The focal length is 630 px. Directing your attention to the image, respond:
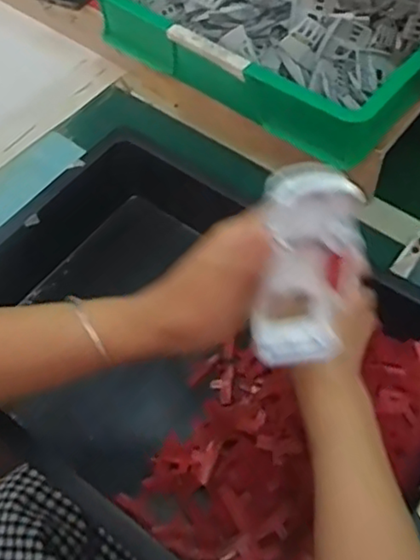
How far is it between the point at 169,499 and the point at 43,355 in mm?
183

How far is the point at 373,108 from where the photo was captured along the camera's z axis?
2.021 ft

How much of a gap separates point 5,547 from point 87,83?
0.564 m

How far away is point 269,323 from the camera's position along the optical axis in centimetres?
42.2

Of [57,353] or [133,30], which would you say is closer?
[57,353]

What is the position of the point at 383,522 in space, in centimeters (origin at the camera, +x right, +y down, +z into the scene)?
(10.8, 14.9, 39.9)

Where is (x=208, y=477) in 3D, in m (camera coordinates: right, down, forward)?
(-0.001, 0.167, 0.549)

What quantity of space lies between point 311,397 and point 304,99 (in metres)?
0.308

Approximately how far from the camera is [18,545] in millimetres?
634

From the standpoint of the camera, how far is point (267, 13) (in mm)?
664

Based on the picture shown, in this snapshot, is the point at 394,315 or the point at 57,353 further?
the point at 394,315

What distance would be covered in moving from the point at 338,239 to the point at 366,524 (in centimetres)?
18.0

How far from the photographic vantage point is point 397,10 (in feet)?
2.146

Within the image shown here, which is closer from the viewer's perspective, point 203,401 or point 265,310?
point 265,310

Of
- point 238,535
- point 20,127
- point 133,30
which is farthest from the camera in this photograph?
point 20,127

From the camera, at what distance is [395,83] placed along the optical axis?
0.619 m

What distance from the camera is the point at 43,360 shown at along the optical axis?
1.486 ft

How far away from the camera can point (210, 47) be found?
642mm

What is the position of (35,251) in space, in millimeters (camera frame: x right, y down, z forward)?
(-173, -29, 633)

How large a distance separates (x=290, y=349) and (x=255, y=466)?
0.555ft

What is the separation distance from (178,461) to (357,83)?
16.57 inches

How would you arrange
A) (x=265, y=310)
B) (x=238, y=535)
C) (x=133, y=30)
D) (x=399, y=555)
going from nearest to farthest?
(x=399, y=555) → (x=265, y=310) → (x=238, y=535) → (x=133, y=30)

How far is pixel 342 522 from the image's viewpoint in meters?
0.416
